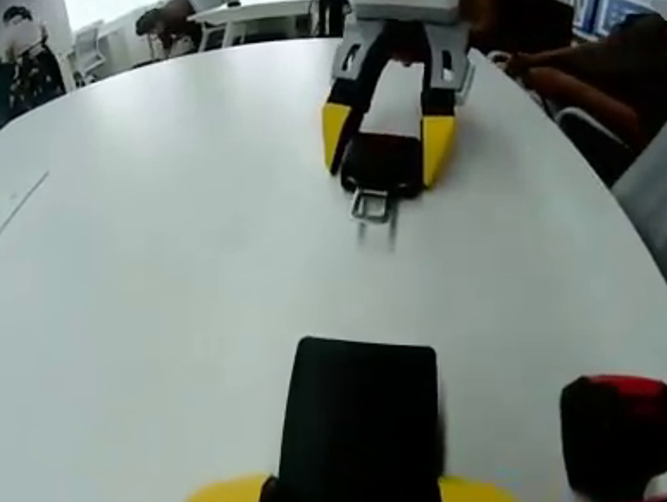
Prompt: Q: distance between the surface at (405, 181) and the surface at (423, 225)?
A: 6.1 centimetres
B: 3.1 centimetres
Response: B: 3.1 centimetres

Prompt: Please give distance of the surface at (380, 33) from the surface at (593, 259).
A: 21.5 centimetres
B: 30.3 centimetres
Response: A: 21.5 centimetres

Prompt: Can you tell me which is farther away, the surface at (286, 28) or the surface at (593, 259)?
A: the surface at (286, 28)
B: the surface at (593, 259)
Response: A: the surface at (286, 28)

Prompt: I'm wondering how far the surface at (286, 28) is from the surface at (338, 247).
A: 571.7 centimetres
B: 261.5 centimetres
Response: B: 261.5 centimetres

Prompt: Compare the depth of the surface at (423, 225) and the surface at (536, 463); which is closer to the camera?
A: the surface at (536, 463)
B: the surface at (423, 225)
Response: A: the surface at (536, 463)

Prompt: How far back from the lens is the surface at (380, 33)?
A: 44.1 centimetres
B: 23.7 centimetres
C: 12.7 centimetres
D: 6.8 centimetres
Response: B: 23.7 centimetres

Prompt: How far back from the lens is the surface at (405, 181)?
A: 35.0 centimetres
B: 22.0 centimetres
Response: B: 22.0 centimetres

